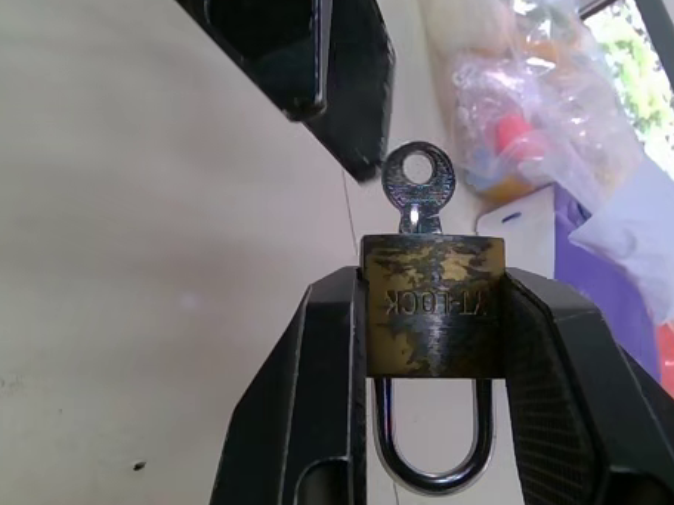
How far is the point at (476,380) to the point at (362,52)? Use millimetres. Estimated: 62 millimeters.
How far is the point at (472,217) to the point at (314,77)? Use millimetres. Estimated: 334 millimeters.
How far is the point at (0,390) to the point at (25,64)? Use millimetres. Estimated: 124 millimeters.
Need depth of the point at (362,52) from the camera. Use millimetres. Close to 105 millimeters.
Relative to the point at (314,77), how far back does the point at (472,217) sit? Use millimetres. The point at (472,217) sits 318 millimeters further back.
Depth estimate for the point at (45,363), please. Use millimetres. 179 millimeters or so.
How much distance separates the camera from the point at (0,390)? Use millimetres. 167 millimeters.
